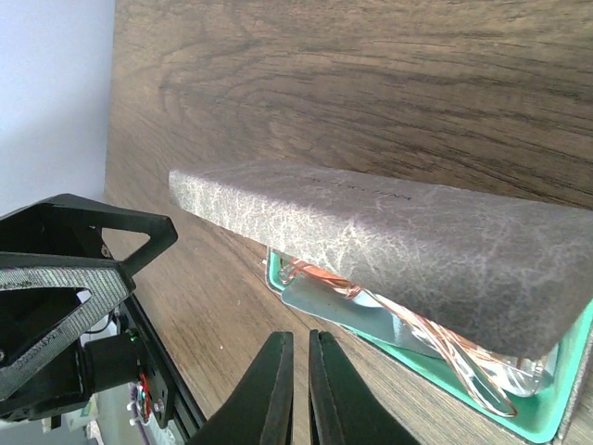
[request] Now determine: point (x=74, y=325) or point (x=100, y=49), which is farther from the camera? Reply in plain English.
[reply] Looking at point (x=74, y=325) and point (x=100, y=49), the one further back is point (x=100, y=49).
[request] What is the depth value of point (x=379, y=134), in m? Reply in plain English.
[reply] The distance from the camera to point (x=379, y=134) is 0.181 metres.
[request] Point (x=379, y=291) further away than point (x=350, y=347)? True or false?
[reply] False.
[request] Report the depth value at point (x=540, y=146). Give it in m. Reply in plain English.
[reply] From the viewpoint of this photo, point (x=540, y=146) is 0.128 metres away.
[request] Is point (x=417, y=264) more than 0.1 metres from where the picture was taken? True or false?
[reply] False.
